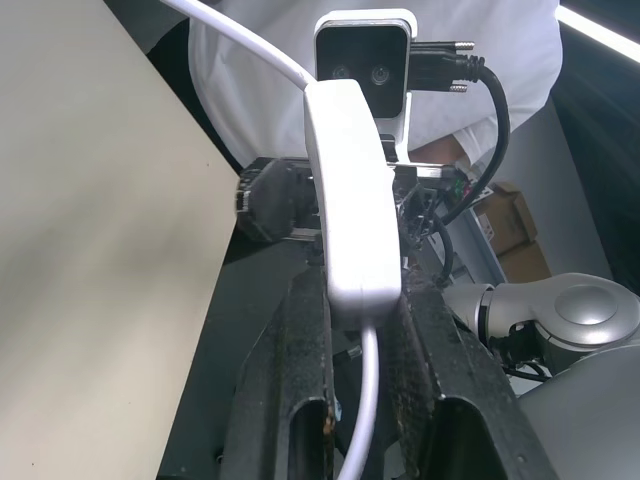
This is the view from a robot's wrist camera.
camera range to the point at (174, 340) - 0.375 metres
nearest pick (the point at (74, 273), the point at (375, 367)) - the point at (375, 367)
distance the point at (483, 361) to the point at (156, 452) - 0.326 metres
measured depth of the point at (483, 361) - 0.065 metres
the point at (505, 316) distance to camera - 0.325 metres
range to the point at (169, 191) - 0.466 metres
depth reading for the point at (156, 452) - 0.309 metres
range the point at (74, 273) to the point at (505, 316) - 0.349 metres
